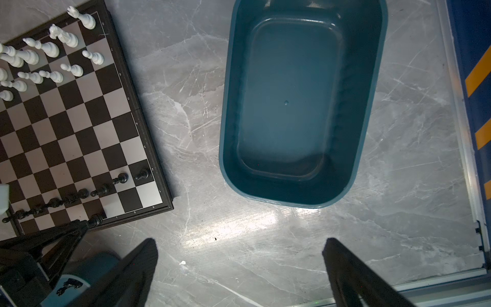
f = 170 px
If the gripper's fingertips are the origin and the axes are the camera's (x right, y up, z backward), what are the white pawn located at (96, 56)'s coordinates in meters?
(-0.210, 0.177, -0.159)
